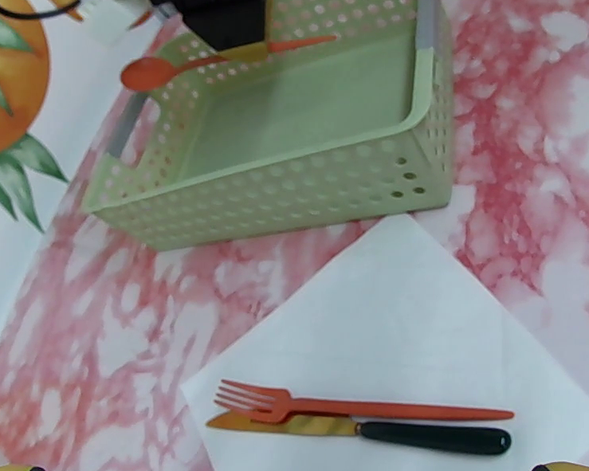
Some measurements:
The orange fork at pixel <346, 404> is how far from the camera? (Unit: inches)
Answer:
Roughly 11.4 inches
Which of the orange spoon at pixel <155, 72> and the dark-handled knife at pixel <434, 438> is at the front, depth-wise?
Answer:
The dark-handled knife
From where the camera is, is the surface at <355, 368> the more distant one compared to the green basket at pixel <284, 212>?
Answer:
No
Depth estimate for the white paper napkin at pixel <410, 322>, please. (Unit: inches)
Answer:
Roughly 11.9 inches
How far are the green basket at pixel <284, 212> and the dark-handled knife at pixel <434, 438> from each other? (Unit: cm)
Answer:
Roughly 18.4 centimetres
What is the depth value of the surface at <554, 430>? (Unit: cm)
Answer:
Roughly 22.7 centimetres
